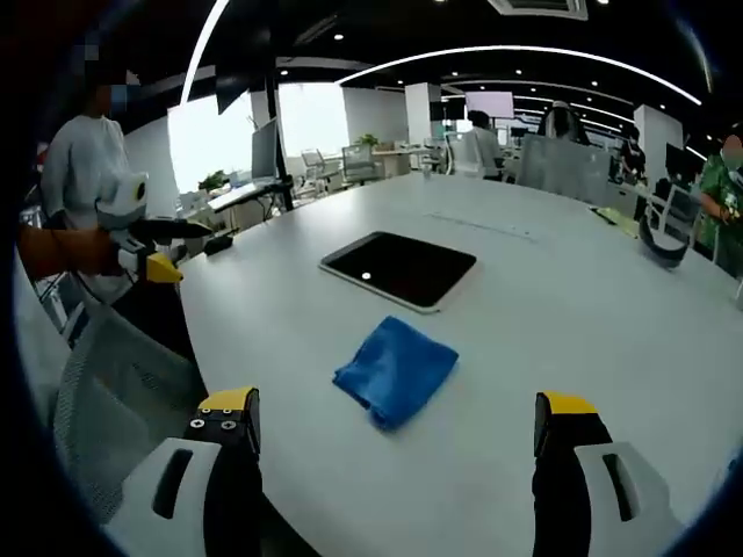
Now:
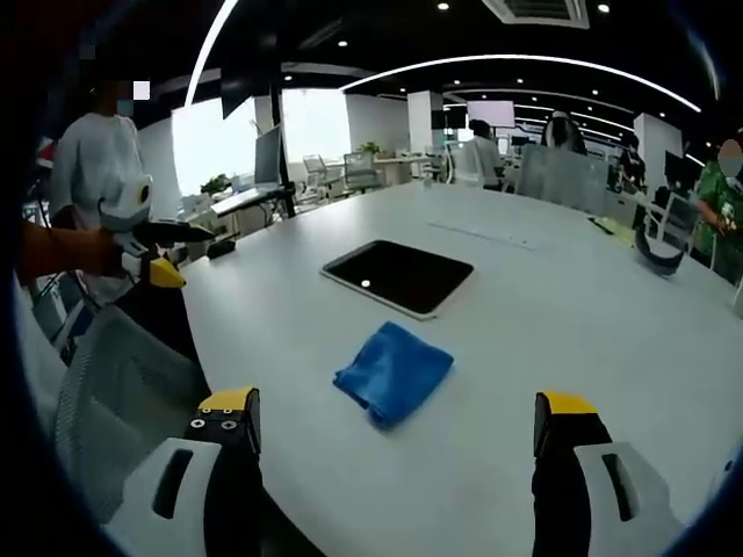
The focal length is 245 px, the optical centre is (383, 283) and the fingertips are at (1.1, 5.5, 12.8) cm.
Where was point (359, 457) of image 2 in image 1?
[360, 460]
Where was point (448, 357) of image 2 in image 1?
[453, 354]
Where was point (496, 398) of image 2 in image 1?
[502, 396]
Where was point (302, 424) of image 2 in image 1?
[301, 424]
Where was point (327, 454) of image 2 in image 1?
[328, 456]
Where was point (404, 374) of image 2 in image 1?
[407, 372]
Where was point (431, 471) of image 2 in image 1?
[435, 474]
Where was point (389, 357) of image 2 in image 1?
[391, 355]
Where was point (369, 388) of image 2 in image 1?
[370, 388]
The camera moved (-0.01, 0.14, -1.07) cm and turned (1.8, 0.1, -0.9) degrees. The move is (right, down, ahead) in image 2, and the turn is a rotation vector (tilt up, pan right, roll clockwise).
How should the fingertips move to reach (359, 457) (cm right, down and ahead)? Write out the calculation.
Match in image 1: (360, 460)
Lens distortion: noticeable, but triangulation still works here
Corrected for the turn = (360, 460) rotated by (-1.8, -0.1, 0.9) degrees = (356, 472)
Disparity in y = 472 − 457 = 15 px
Pixels from centre = 472 − 283 = 189 px
Depth = (focal length × move down − pixels from centre × move ahead) / disparity = (245 × 0.14 − 189 × (-1.07)) / 15 = (34.3 − (-202.23)) / 15 = 236.53 / 15 = 15.8 cm
Right of the camera ≈ -1.9 cm
Down from the camera ≈ 13.9 cm
From the fingertips = (right, down, depth) − fingertips = (-1.9, 13.9, 15.8) − (1.1, 5.5, 12.8) = (-3.0, 8.4, 3.0) cm
Between the fingers? no
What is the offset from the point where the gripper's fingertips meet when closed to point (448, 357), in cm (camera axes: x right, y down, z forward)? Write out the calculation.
Match in image 1: (453, 354)
Lens distortion: small
Corrected for the turn = (453, 354) rotated by (-1.8, -0.1, 0.9) degrees = (452, 363)
Disparity in y = 363 − 357 = 6 px, too small to triangulate
Depth ≈ 23.2 cm
Right of the camera ≈ 6.6 cm
Down from the camera ≈ 7.5 cm
From the fingertips = (right, down, depth) − fingertips = (6.6, 7.5, 23.2) − (1.1, 5.5, 12.8) = (5.5, 2.0, 10.4) cm
Between the fingers? no
